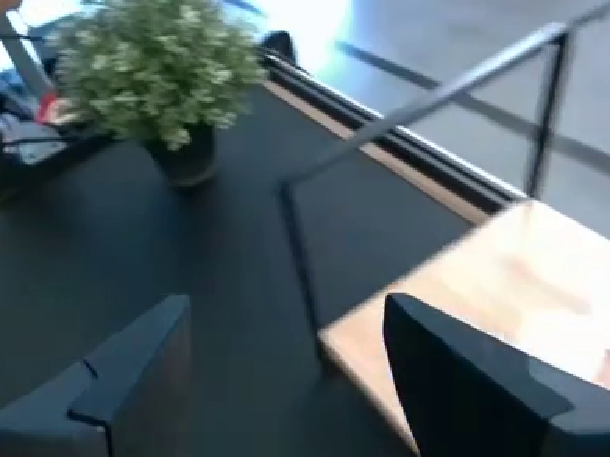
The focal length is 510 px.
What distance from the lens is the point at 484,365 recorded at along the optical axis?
75 mm

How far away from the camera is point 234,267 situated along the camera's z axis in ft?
1.498

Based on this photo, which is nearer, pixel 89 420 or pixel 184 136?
pixel 89 420

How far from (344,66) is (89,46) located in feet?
6.941

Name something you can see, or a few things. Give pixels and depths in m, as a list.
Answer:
- board (504, 309): 0.334 m

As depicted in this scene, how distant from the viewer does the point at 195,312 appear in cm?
42.5

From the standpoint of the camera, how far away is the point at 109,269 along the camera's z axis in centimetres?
47.7

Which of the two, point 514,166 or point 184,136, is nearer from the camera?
point 184,136

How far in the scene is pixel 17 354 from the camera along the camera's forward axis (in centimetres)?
41.7

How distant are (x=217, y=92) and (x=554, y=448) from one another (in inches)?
16.33

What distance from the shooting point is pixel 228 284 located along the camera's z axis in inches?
17.41

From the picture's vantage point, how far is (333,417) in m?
0.345

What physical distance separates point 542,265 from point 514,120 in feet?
5.626

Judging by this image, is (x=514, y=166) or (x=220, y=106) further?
(x=514, y=166)

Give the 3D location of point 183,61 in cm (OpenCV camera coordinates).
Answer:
(-10.3, -14.0, 42.0)

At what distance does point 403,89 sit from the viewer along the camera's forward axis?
85.30 inches

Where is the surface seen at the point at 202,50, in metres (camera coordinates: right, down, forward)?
(-0.088, -0.150, 0.424)

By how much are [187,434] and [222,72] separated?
290 mm
